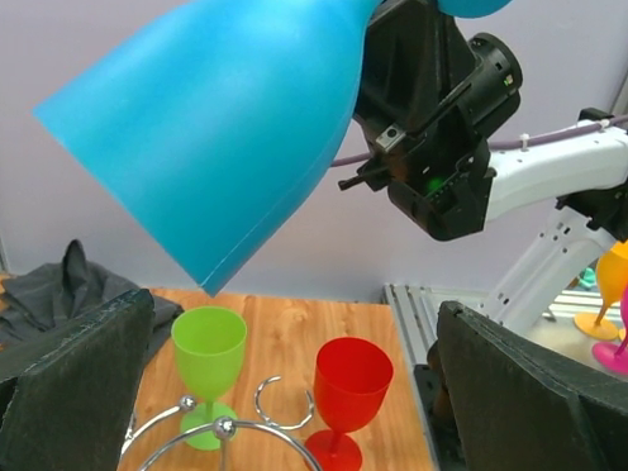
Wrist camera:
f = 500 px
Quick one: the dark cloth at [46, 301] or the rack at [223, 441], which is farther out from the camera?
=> The dark cloth.
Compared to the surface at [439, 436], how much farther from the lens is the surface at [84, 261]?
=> About 10.3 cm.
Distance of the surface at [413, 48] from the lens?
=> About 25.8 cm.
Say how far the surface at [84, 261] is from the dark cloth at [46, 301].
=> About 8.2 cm.
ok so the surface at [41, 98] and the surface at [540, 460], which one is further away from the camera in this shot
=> The surface at [41, 98].
